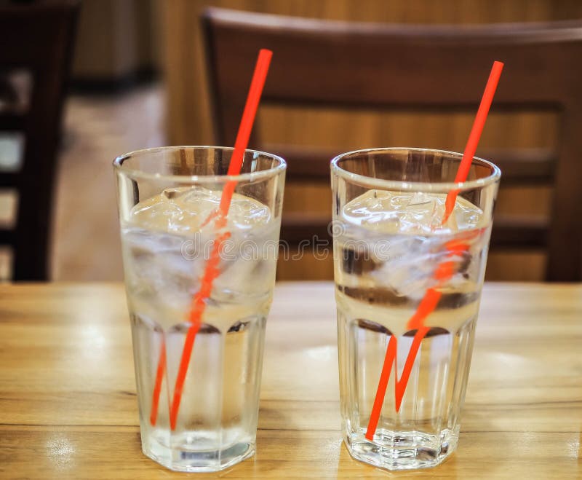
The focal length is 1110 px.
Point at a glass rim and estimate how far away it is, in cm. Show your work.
Location: (415, 184)
Opposite edges: (330, 167), (499, 177)
Size in pixels = sqrt((499 - 330)^2 + (177 - 167)^2) = 169 px
True size: about 8.2 cm
Depth = focal length * true size / size in pixels = 1110 * 8.2 / 169 = 53.9 cm
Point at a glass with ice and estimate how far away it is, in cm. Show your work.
Location: (173, 282)
Opposite edges: (197, 147), (199, 470)
Size in pixels = sqrt((199 - 197)^2 + (470 - 147)^2) = 323 px
True size: about 16.6 cm
Depth = focal length * true size / size in pixels = 1110 * 16.6 / 323 = 57.0 cm
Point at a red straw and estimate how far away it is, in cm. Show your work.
Location: (217, 244)
Opposite edges: (153, 425), (269, 52)
Size in pixels = sqrt((269 - 153)^2 + (425 - 52)^2) = 391 px
True size: about 19.7 cm
Depth = focal length * true size / size in pixels = 1110 * 19.7 / 391 = 55.9 cm
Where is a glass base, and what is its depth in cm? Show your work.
Location: (401, 449)
Opposite edges: (348, 449), (455, 447)
Size in pixels = sqrt((455 - 348)^2 + (449 - 447)^2) = 107 px
True size: about 5.7 cm
Depth = focal length * true size / size in pixels = 1110 * 5.7 / 107 = 59.1 cm
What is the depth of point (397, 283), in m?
0.56
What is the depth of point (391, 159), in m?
0.61
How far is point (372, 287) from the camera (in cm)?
56.7
